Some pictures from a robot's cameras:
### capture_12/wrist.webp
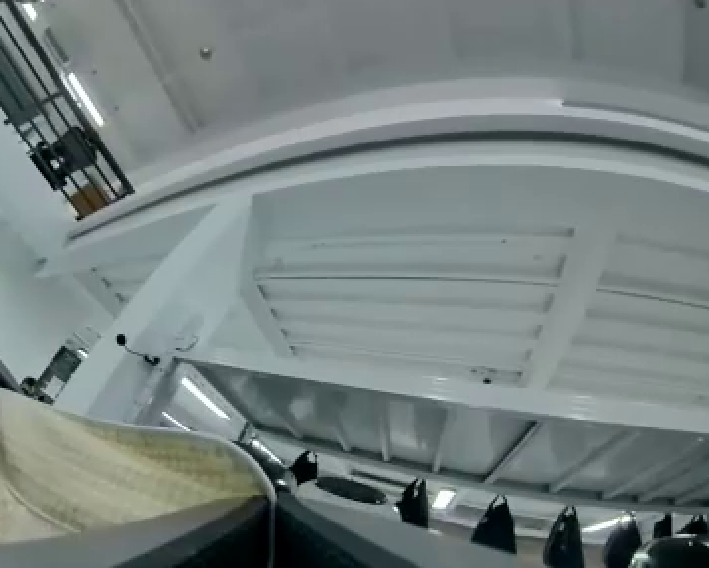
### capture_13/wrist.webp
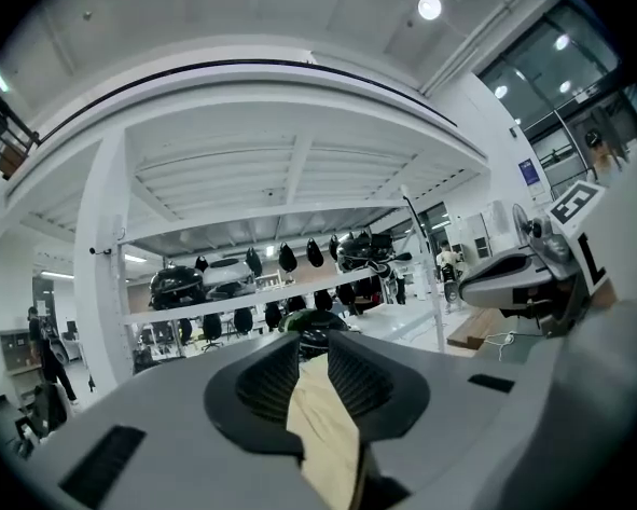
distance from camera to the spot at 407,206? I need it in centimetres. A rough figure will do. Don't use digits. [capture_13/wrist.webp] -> one hundred fifteen centimetres
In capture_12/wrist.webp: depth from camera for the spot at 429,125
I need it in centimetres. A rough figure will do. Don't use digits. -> one hundred twenty-five centimetres
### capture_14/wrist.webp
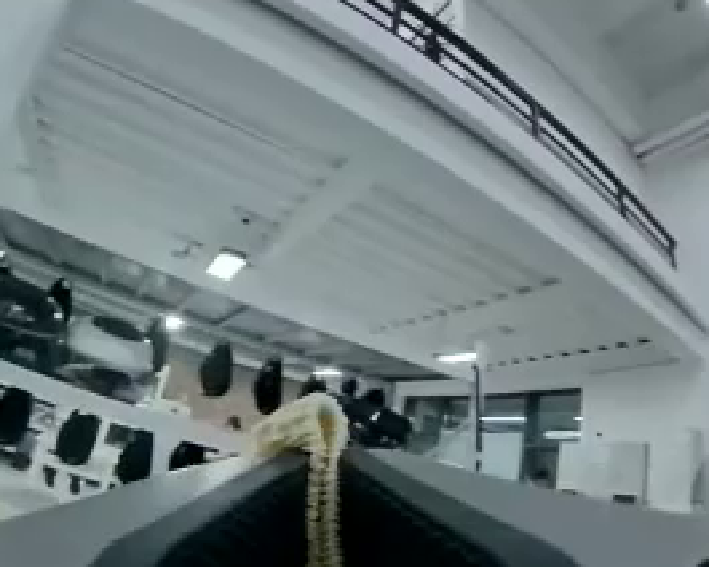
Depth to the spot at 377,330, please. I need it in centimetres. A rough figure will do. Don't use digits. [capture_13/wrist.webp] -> ninety-nine centimetres
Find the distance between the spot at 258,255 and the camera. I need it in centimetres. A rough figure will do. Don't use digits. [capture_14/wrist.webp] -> three hundred seven centimetres
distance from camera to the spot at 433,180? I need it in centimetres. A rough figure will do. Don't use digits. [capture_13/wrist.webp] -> three hundred eight centimetres
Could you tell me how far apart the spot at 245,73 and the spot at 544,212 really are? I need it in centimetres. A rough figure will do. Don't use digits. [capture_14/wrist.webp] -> one hundred sixty-four centimetres
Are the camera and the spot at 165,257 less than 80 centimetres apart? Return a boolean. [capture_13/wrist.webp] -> false
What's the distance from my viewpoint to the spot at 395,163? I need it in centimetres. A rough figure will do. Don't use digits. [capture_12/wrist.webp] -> one hundred eighteen centimetres
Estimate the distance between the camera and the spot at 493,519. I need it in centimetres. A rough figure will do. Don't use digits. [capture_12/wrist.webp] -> seventy-nine centimetres
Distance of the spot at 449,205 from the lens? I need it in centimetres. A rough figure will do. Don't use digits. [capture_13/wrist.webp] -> three hundred twenty-six centimetres
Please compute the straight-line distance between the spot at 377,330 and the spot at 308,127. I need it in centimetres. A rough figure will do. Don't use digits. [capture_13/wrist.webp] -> one hundred sixty-three centimetres
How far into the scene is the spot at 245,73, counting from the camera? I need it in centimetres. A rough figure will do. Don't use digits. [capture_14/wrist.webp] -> one hundred thirty-five centimetres
